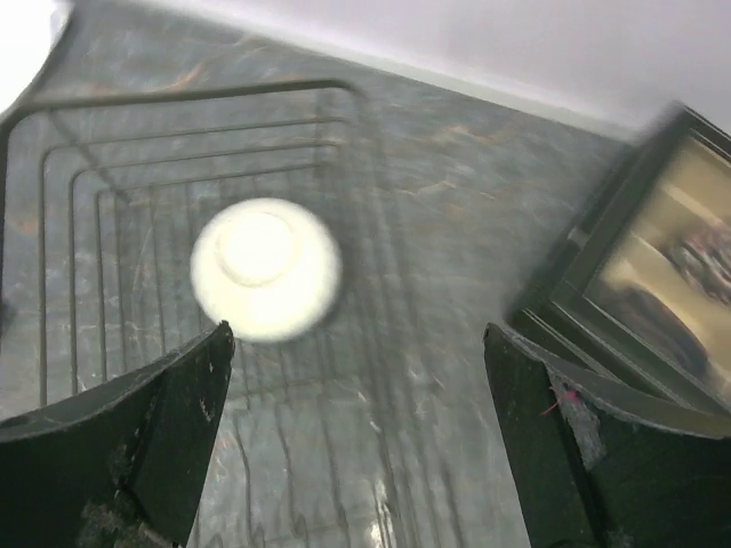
Question: Tell me which of the white bowl @ 265,259 and the dish rack @ 118,179 is more distant from the lens.
Answer: the dish rack

Question: Is the white bowl @ 265,259 small enough across to fit a 30 cm opening?
Answer: yep

